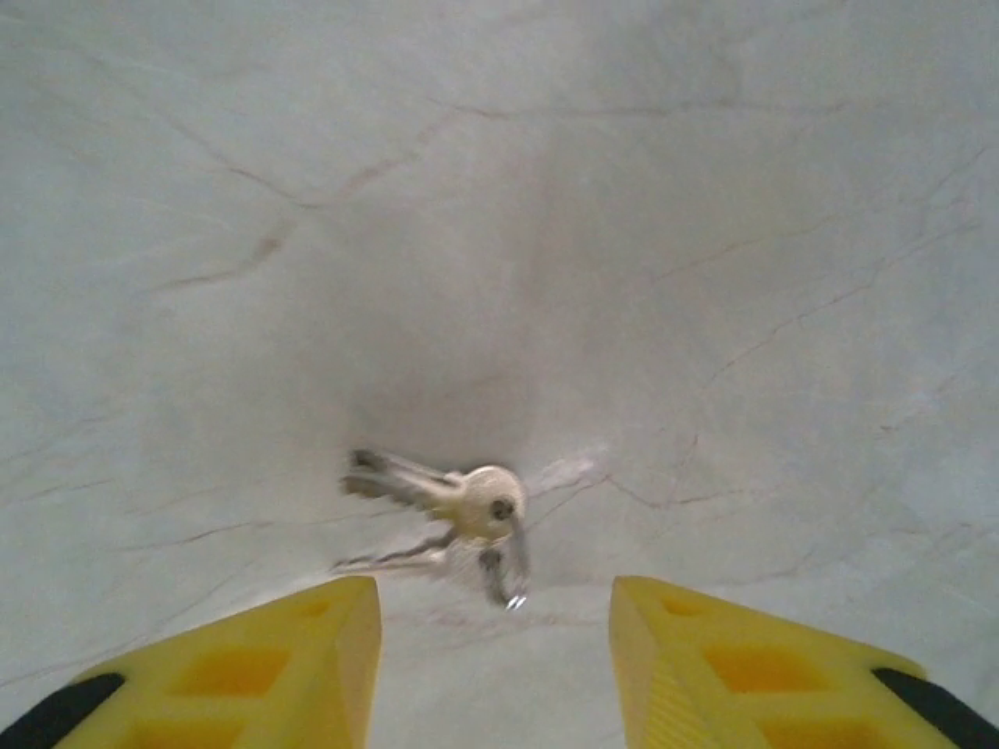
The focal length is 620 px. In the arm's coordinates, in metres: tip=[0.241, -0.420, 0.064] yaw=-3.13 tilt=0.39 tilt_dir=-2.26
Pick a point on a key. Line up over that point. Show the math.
Key: pixel (479, 500)
Spot straight below the gripper: (441, 504)
Gap right in the image ≈ 0.009 m
Gap up in the image ≈ 0.000 m
Image right, in the arm's axes = (cos(yaw), sin(yaw)) = (cos(-3.13), sin(-3.13)) = (-1.000, -0.012)
Image up, in the arm's axes = (-sin(yaw), cos(yaw)) = (0.012, -1.000)
Move = gap right * image right + gap up * image up = 0.009 * (-1.000, -0.012) + 0.000 * (0.012, -1.000) = (-0.009, 0.000) m
Target = tip + move = (0.241, -0.420) + (-0.009, 0.000) = (0.232, -0.420) m
Length of the move = sqrt((-0.009)^2 + 0.000^2) = 0.009 m
Lined up to begin with (within 0.02 m)? 0.009 < 0.02, so yes
